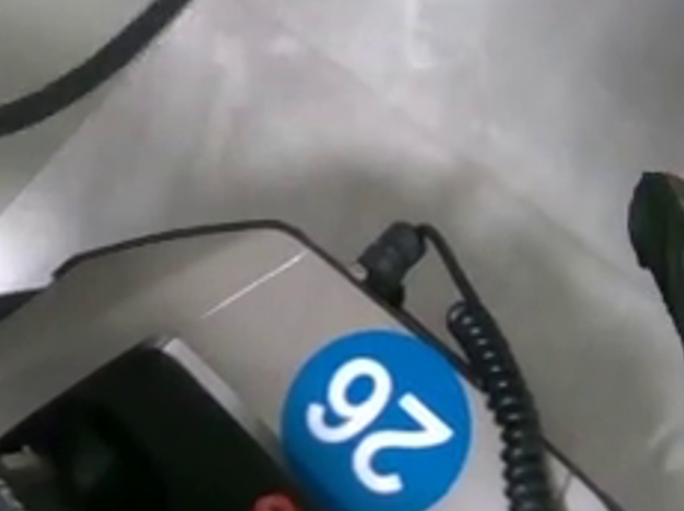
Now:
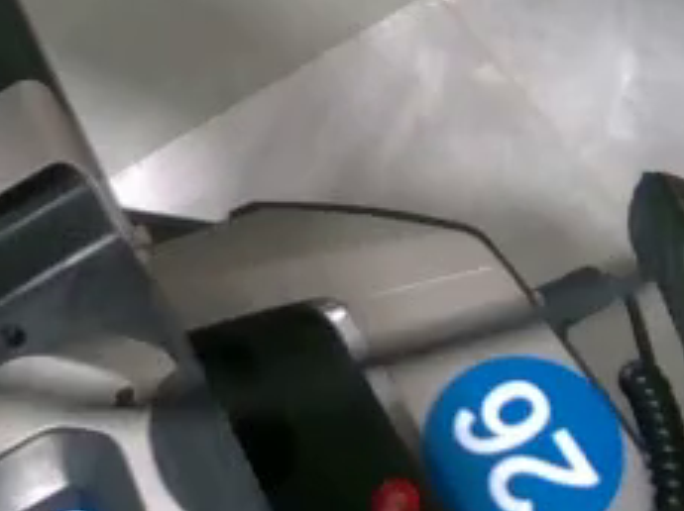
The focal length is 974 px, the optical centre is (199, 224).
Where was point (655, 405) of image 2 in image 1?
[484, 343]
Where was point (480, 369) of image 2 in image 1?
[318, 358]
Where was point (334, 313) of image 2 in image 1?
[170, 345]
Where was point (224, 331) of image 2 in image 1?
[71, 399]
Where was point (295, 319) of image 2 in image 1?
[138, 362]
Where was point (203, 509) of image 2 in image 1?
out of view
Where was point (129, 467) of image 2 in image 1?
out of view
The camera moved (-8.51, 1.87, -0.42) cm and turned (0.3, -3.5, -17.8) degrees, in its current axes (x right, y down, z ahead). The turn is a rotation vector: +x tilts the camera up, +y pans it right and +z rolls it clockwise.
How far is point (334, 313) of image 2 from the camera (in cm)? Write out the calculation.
Match in image 1: (170, 345)
Lens distortion: small
Without the rotation = (170, 345) rotated by (-0.3, 3.5, 17.8) degrees = (192, 344)
Parallax in x = 192 - 334 = -142 px
Pixels from centre = 192 - 199 = -7 px
Depth = (focal length × move right - pixels from centre × move ahead) / parallax = (974 × (-8.51) - (-7) × (-0.42)) / (-142) = (-8288.74 - 2.94) / (-142) = -8291.68 / (-142) = 58.4 cm
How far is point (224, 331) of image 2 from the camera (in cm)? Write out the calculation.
Match in image 1: (71, 399)
Lens distortion: small
Without the rotation = (71, 399) rotated by (-0.3, 3.5, 17.8) degrees = (82, 365)
Parallax in x = 82 - 224 = -142 px
Pixels from centre = 82 - 199 = -117 px
Depth = (focal length × move right - pixels from centre × move ahead) / parallax = (974 × (-8.51) - (-117) × (-0.42)) / (-142) = (-8288.74 - 49.14) / (-142) = -8337.88 / (-142) = 58.7 cm
